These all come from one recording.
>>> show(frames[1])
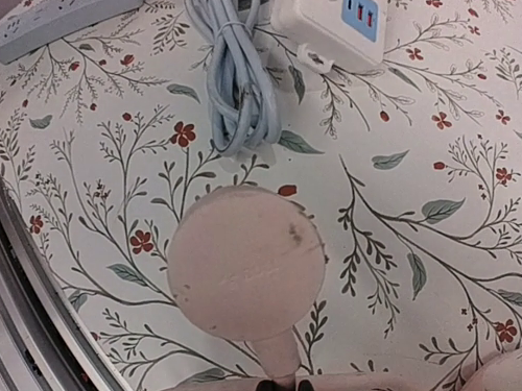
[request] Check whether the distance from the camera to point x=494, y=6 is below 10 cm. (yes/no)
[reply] no
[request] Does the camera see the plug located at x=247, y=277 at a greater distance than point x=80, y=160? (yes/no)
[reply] no
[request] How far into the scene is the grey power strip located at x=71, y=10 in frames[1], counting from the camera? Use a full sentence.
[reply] The camera's distance to the grey power strip located at x=71, y=10 in frames[1] comes out to 27.0 cm.
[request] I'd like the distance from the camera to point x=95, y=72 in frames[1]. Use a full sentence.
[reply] The distance between the lens and point x=95, y=72 in frames[1] is 27.0 cm.
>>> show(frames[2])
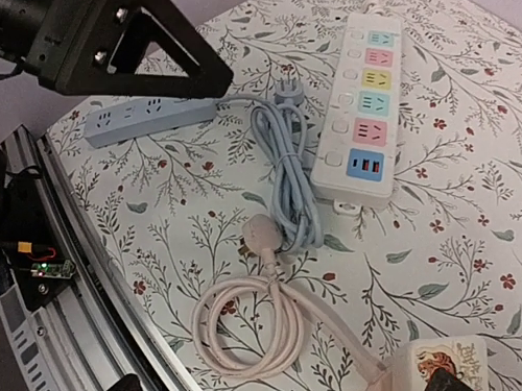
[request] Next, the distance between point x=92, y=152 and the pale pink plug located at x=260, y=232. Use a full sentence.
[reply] From point x=92, y=152 to the pale pink plug located at x=260, y=232 it is 26.6 cm.
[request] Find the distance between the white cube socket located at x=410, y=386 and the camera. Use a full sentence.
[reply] The white cube socket located at x=410, y=386 has a depth from the camera of 18.4 cm.
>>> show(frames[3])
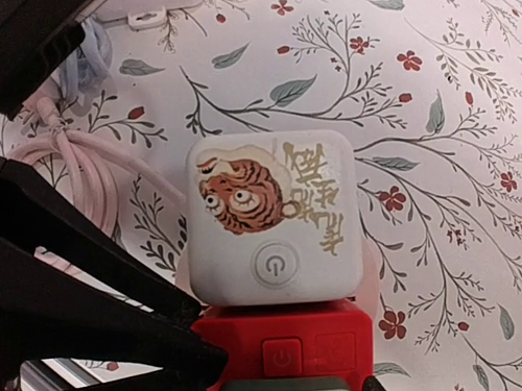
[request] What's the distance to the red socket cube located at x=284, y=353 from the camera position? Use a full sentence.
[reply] The red socket cube located at x=284, y=353 is at a depth of 10.1 cm.
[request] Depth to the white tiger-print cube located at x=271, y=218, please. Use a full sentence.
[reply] The distance from the camera to the white tiger-print cube located at x=271, y=218 is 11.0 cm.
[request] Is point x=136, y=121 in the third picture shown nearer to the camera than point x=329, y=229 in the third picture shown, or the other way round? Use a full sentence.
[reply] Depth-wise, of point x=329, y=229 in the third picture shown and point x=136, y=121 in the third picture shown, the nearer is point x=329, y=229 in the third picture shown.
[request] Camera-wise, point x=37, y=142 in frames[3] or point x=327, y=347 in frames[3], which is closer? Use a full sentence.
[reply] Of point x=37, y=142 in frames[3] and point x=327, y=347 in frames[3], nearest the camera position is point x=327, y=347 in frames[3].
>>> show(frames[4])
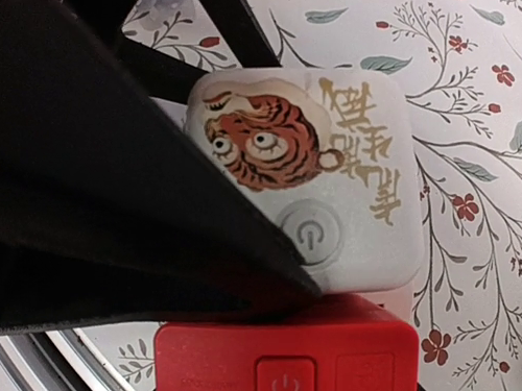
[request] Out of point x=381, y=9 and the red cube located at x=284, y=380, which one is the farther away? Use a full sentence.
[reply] Comparing how far point x=381, y=9 and the red cube located at x=284, y=380 are from the camera, the farther is point x=381, y=9.
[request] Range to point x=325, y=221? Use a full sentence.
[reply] Point x=325, y=221 sits 7.7 cm from the camera.
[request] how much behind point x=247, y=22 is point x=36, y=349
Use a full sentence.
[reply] Compared with point x=247, y=22, point x=36, y=349 is farther from the lens by 6.4 cm.
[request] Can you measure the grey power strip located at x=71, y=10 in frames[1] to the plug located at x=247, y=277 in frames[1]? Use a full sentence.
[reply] The vector from the grey power strip located at x=71, y=10 in frames[1] to the plug located at x=247, y=277 in frames[1] has a length of 32.4 cm.
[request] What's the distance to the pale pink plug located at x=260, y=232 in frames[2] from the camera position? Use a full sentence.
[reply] The depth of the pale pink plug located at x=260, y=232 in frames[2] is 30.7 cm.
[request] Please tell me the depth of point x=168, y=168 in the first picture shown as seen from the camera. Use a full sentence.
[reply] In camera coordinates, point x=168, y=168 in the first picture shown has a depth of 22.9 cm.
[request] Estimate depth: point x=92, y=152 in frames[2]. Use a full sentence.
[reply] Point x=92, y=152 in frames[2] appears at a camera distance of 42.8 cm.
